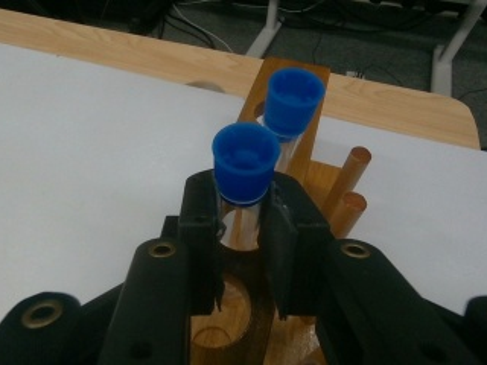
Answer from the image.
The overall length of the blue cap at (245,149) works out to 2.0 cm.
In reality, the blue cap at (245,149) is 1.4 cm wide.
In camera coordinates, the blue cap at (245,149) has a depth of 8.0 cm.
